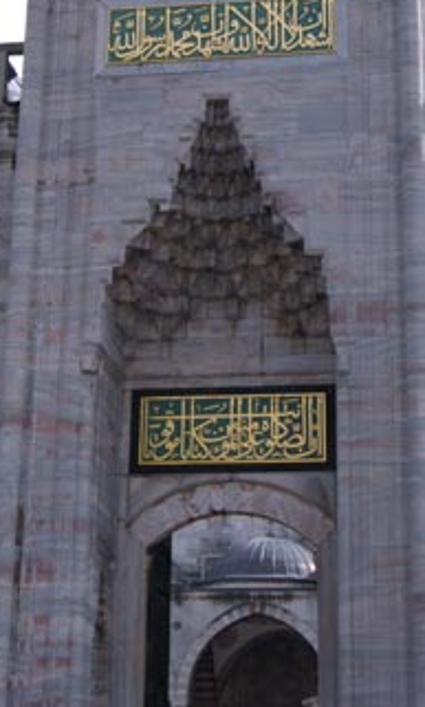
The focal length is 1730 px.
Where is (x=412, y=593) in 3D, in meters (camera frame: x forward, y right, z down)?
(13.80, 1.58, 1.89)

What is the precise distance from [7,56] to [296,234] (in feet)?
13.7

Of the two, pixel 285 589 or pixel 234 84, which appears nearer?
pixel 234 84

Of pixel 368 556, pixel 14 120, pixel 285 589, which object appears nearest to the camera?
pixel 368 556

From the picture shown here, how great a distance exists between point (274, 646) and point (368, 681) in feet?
61.7

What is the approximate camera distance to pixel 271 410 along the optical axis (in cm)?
1555

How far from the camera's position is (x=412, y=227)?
14.6 m

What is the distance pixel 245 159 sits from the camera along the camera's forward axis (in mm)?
15330

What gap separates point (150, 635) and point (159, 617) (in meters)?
0.37

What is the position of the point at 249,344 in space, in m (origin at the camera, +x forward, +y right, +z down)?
(15.88, 0.34, -0.08)

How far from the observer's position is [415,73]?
15.0 meters

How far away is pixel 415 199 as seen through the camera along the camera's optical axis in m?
14.6

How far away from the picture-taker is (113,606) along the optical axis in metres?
15.4

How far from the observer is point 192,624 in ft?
97.9

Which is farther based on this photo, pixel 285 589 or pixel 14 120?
pixel 285 589

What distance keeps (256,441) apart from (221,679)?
1681cm

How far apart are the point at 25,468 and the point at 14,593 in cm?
105

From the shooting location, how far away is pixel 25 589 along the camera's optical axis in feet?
47.5

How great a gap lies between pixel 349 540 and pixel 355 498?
13.4 inches

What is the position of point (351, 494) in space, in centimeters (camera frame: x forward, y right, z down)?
(1426, 114, 115)

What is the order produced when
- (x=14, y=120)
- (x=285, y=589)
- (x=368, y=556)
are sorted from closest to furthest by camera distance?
(x=368, y=556) → (x=14, y=120) → (x=285, y=589)

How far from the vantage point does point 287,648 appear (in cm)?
3256

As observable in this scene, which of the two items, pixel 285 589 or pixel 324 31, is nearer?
pixel 324 31
